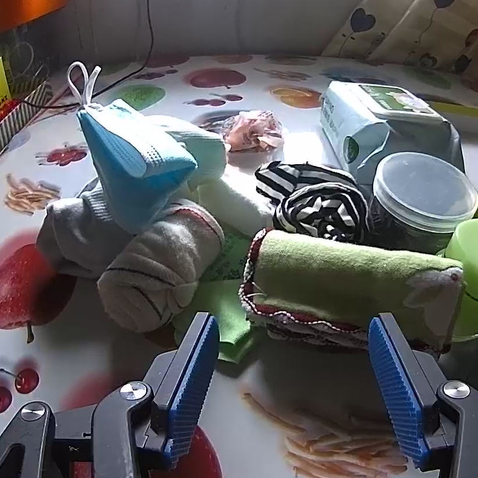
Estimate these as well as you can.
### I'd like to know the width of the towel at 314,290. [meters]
0.051 m.

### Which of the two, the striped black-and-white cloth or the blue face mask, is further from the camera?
The striped black-and-white cloth.

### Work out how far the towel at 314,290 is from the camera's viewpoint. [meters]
0.175 m.

